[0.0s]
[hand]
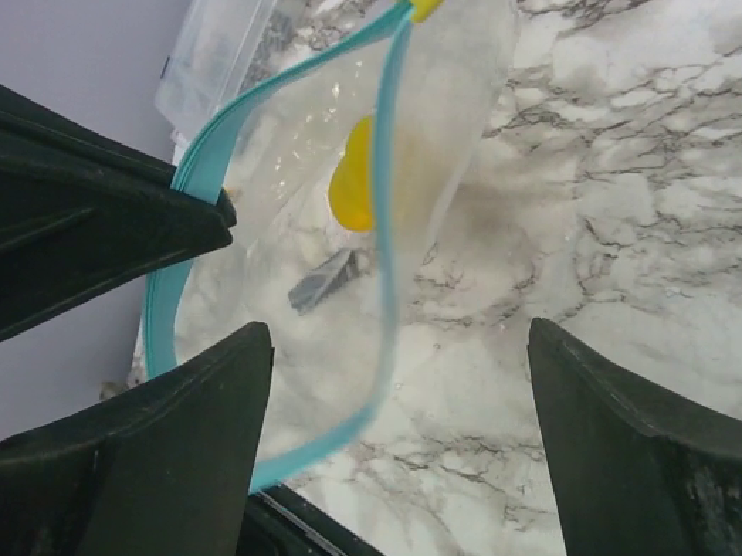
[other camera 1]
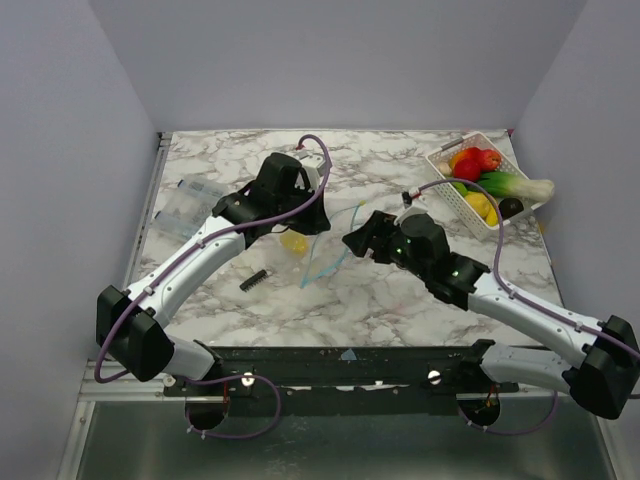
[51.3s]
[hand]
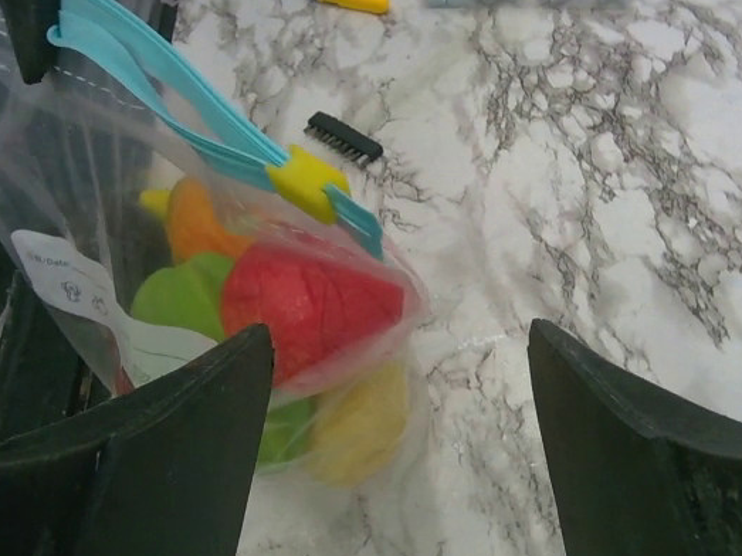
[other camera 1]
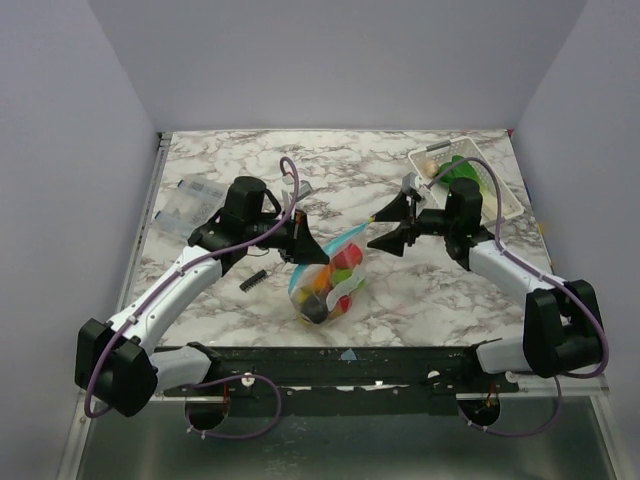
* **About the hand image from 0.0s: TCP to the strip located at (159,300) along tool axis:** 1 inch
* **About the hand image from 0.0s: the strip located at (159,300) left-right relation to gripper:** left
